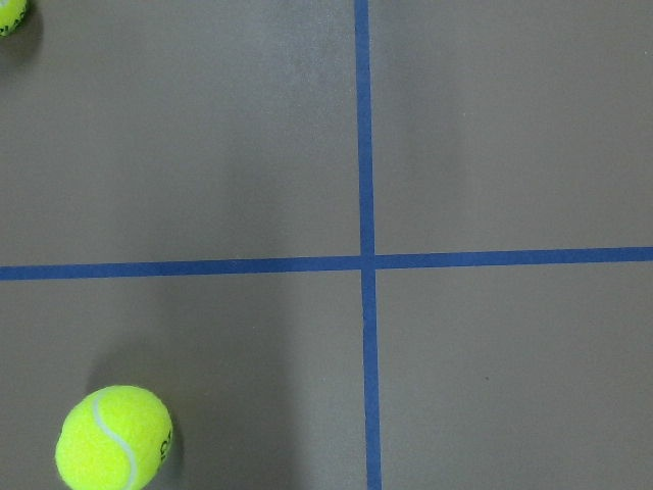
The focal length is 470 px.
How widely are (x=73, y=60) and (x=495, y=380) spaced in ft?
1.252

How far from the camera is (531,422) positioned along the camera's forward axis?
333 millimetres

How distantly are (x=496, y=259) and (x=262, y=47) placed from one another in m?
0.227

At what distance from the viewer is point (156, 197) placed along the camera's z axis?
340 mm

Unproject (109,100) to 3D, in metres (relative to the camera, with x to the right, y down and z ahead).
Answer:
(-0.158, -0.104, 0.342)

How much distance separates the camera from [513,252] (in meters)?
0.335

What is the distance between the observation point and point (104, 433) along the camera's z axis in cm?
27.6

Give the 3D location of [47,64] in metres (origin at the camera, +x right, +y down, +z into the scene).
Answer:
(-0.204, -0.130, 0.343)

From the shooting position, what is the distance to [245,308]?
1.107 feet

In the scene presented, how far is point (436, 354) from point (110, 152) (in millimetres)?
276

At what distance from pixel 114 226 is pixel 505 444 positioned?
32.0 cm

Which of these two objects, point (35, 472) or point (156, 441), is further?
point (35, 472)

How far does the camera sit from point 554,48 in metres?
0.338

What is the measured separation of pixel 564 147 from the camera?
337 millimetres

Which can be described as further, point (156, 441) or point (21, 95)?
point (21, 95)

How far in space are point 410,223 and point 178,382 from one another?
0.202 meters

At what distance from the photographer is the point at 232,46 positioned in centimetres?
34.1

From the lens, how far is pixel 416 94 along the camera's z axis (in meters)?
0.339

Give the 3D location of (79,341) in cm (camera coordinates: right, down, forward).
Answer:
(-17.8, 7.1, 33.8)

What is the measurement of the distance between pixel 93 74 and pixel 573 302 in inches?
15.10
